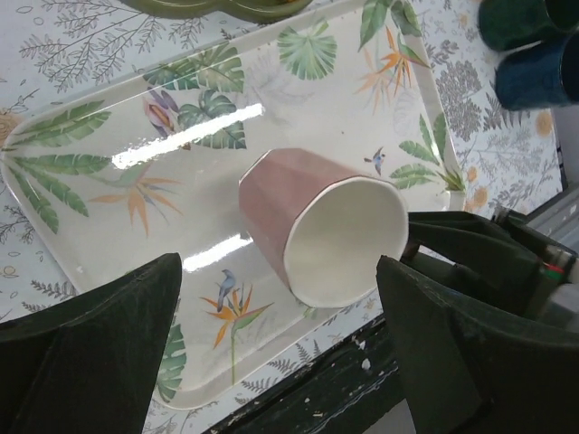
(1) What distance separates pixel (469,106) from the camera?
[A] 19.1 in
[B] 1.9 in
[C] 8.9 in
[D] 4.1 in
Solution: [A]
(2) depth of pixel (245,14)
[A] 36.0 in
[B] 13.3 in
[C] 21.9 in
Solution: [B]
(3) How far away does pixel (330,398) sit from the point where this was shot?
[A] 10.5 in
[B] 17.6 in
Solution: [B]
(4) Can you tell me which is farther away, pixel (218,16) or pixel (548,211)?
[A] pixel (548,211)
[B] pixel (218,16)
Solution: [A]
(5) How far are pixel (330,398) and pixel (245,14) from each other?
[A] 17.6 in
[B] 37.2 in
[C] 166.3 in
[D] 78.7 in
Solution: [A]
